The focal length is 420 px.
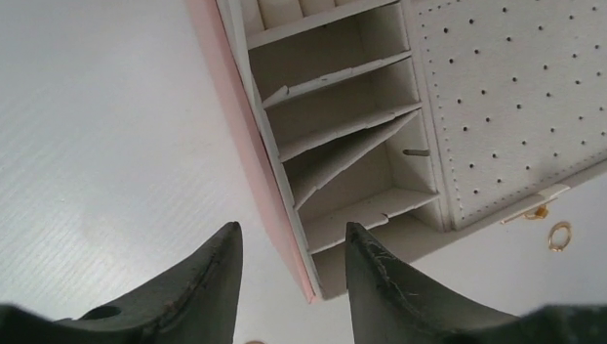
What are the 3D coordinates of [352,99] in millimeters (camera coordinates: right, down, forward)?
(24, -36, 211)

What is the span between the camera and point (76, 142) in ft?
0.648

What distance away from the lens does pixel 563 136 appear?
0.201m

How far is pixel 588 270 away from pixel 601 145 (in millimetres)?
186

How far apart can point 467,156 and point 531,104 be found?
3.7cm

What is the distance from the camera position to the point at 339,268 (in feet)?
0.588

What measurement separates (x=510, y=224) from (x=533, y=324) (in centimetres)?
30.0

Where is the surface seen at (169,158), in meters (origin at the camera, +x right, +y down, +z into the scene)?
(-0.069, -0.007, 0.214)

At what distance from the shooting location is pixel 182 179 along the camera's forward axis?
0.218 metres

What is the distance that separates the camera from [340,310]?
0.273m

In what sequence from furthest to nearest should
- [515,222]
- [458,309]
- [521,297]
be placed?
[521,297], [515,222], [458,309]

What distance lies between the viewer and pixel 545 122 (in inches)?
7.70

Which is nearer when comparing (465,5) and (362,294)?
(362,294)

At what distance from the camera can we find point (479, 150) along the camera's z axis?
7.40 inches

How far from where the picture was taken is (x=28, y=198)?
19.7 centimetres

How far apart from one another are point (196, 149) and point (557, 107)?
0.175 metres

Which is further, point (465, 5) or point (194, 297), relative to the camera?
point (465, 5)

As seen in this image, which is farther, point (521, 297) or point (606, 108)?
point (521, 297)

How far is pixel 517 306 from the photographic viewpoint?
327mm

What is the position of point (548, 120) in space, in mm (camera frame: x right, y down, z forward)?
(114, -24, 196)

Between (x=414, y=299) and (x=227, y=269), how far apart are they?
0.157 ft

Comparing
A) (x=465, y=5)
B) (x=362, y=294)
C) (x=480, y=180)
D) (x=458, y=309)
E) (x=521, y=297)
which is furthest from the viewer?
(x=521, y=297)

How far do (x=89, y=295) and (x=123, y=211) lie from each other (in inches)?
1.99
